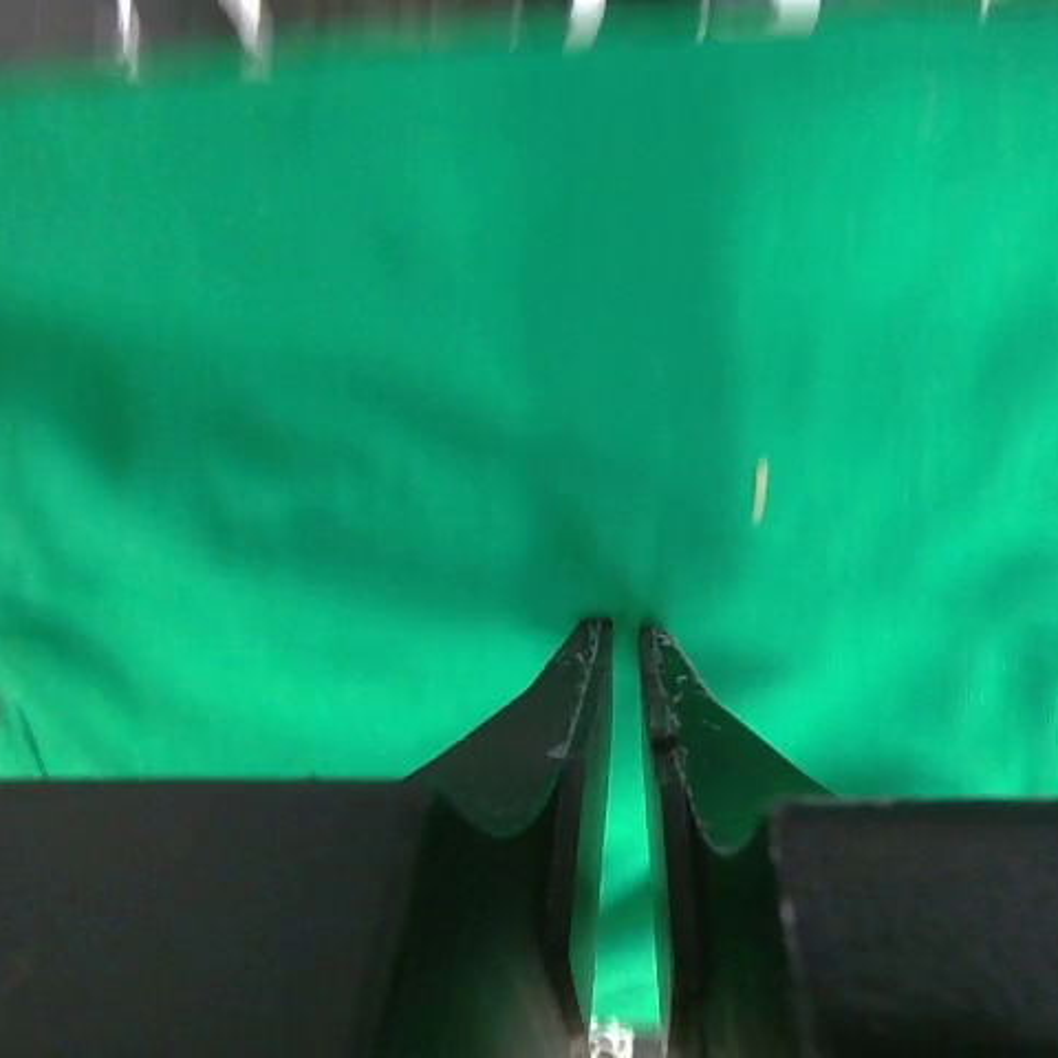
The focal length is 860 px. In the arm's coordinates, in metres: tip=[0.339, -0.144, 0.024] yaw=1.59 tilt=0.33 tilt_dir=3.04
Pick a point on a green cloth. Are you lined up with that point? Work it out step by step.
Green cloth: pixel (371, 364)
Going straight down, the gripper lands at: (624, 645)
Gap right in the picture ~ -0.037 m
Gap up in the picture ~ 0.050 m
Picture right, in the arm's axes = (cos(yaw), sin(yaw)) = (cos(1.59), sin(1.59)) = (-0.019, 1.000)
Picture up, in the arm's axes = (-sin(yaw), cos(yaw)) = (-1.000, -0.019)
Move = gap right * picture right + gap up * picture up = -0.037 * (-0.019, 1.000) + 0.050 * (-1.000, -0.019) = (-0.049, -0.038) m
Target = tip + move = (0.339, -0.144) + (-0.049, -0.038) = (0.290, -0.182) m
Length of the move = sqrt((-0.049)**2 + (-0.038)**2) = 0.062 m
Lined up (within 0.02 m)? 0.062 >= 0.02, so no
